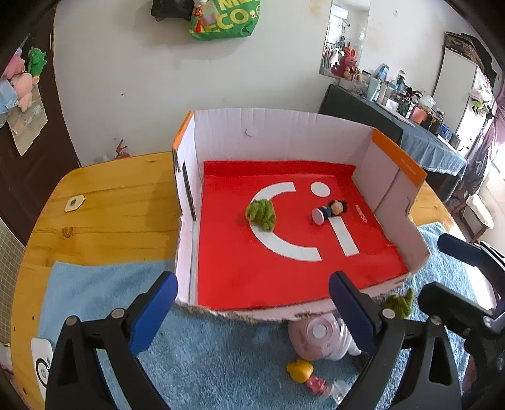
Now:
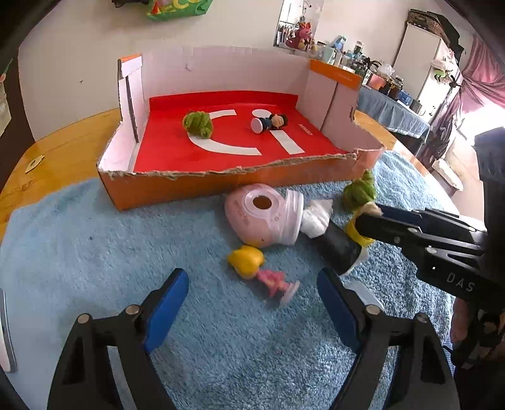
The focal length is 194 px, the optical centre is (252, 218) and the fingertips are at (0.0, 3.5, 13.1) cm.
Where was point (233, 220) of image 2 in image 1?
[294, 341]
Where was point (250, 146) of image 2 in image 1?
[311, 245]
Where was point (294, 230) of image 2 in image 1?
[340, 352]
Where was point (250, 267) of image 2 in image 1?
[303, 378]
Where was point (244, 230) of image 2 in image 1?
[302, 353]
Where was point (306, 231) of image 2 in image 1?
[349, 351]
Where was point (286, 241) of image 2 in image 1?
[332, 358]
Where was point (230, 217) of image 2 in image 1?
[292, 338]
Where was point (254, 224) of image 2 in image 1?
[311, 350]
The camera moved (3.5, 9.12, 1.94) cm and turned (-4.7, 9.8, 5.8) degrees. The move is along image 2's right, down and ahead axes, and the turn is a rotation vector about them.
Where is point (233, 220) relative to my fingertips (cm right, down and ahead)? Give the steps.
Same point in image 1: (294, 341)
Lens distortion: too large to triangulate
Depth ≈ 13.4 cm
Right of the camera = (x - centre x) * depth / focal length = (233 - 252) * 13.4 / 194 = -1.3 cm
Down from the camera = (y - centre y) * depth / focal length = (220 - 218) * 13.4 / 194 = 0.1 cm
From the fingertips = (right, down, depth) - fingertips = (-1.3, 0.1, 13.4) - (0.0, 3.5, 13.1) = (-1.3, -3.4, 0.3) cm
Between the fingers? no
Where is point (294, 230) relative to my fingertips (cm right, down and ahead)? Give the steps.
Same point in image 1: (340, 352)
Lens distortion: too large to triangulate
Depth ≈ 12.1 cm
Right of the camera = (x - centre x) * depth / focal length = (294 - 252) * 12.1 / 194 = 2.6 cm
Down from the camera = (y - centre y) * depth / focal length = (230 - 218) * 12.1 / 194 = 0.7 cm
From the fingertips = (right, down, depth) - fingertips = (2.6, 0.7, 12.1) - (0.0, 3.5, 13.1) = (2.6, -2.8, -1.0) cm
Between the fingers? no
